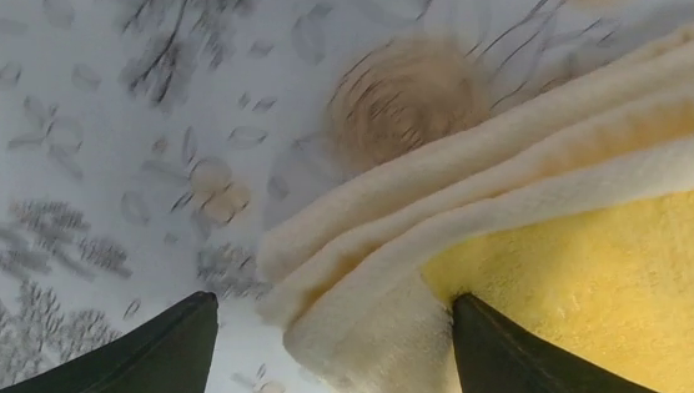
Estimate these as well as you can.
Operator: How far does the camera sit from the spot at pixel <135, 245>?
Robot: 14.5 cm.
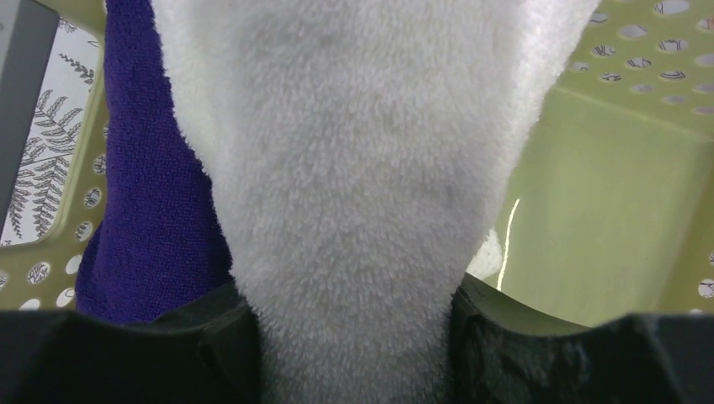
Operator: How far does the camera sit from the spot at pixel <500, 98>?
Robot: 7.6 cm.
